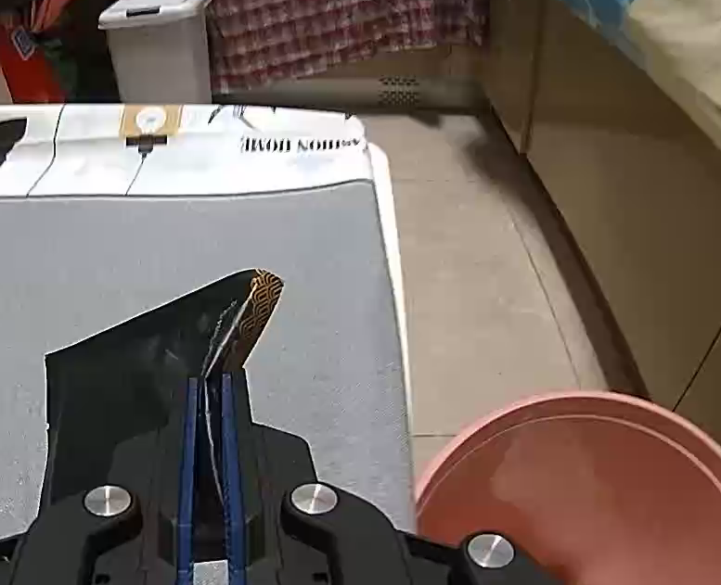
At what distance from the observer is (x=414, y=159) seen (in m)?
1.177

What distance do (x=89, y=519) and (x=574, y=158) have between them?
842 mm

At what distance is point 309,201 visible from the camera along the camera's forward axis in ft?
1.401

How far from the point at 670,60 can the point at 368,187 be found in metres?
0.293

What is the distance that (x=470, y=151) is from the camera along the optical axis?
47.77 inches

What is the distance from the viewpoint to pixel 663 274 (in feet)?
1.845

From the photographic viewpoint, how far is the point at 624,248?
658mm

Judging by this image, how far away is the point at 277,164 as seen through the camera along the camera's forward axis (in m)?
0.473

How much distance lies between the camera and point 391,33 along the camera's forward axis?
117.4 centimetres

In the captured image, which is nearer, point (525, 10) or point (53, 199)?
point (53, 199)

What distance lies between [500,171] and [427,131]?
22.9 cm

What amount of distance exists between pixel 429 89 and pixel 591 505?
1.141 m

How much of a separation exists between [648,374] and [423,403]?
0.921ft

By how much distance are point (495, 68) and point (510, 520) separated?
96.3 cm

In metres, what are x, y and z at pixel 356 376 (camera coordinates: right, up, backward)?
(-0.001, -0.043, -0.293)

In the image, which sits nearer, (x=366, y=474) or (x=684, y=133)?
(x=366, y=474)

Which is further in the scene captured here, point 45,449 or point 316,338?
point 316,338

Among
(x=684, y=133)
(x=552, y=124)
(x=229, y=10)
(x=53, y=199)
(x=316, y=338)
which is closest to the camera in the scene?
(x=316, y=338)

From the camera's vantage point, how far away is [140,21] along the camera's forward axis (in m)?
0.894

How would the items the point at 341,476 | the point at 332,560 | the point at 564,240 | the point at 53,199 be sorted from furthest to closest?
the point at 564,240
the point at 53,199
the point at 341,476
the point at 332,560

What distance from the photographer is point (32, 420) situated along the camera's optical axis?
0.261 m

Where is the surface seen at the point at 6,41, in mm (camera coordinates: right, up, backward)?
(-567, 421, -740)

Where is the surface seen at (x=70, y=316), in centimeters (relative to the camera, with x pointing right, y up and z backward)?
(-18.1, -1.7, -32.5)
